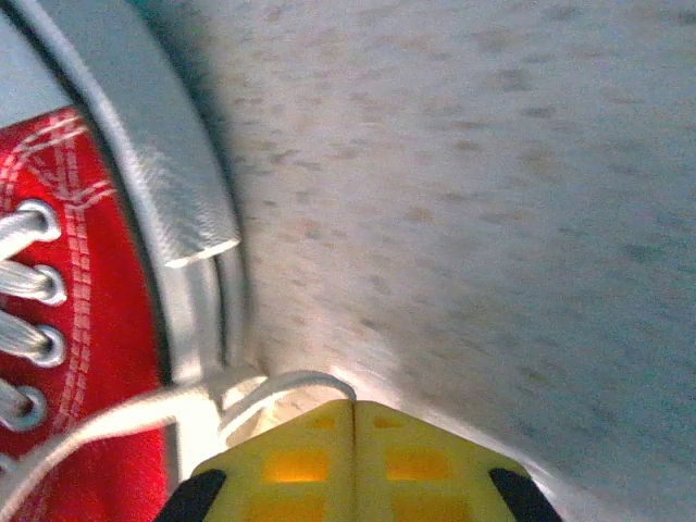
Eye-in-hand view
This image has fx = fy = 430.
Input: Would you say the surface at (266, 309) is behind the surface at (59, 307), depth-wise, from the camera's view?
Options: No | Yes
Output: Yes
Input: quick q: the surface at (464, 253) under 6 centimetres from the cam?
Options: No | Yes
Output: No
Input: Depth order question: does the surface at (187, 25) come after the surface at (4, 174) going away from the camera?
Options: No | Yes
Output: Yes
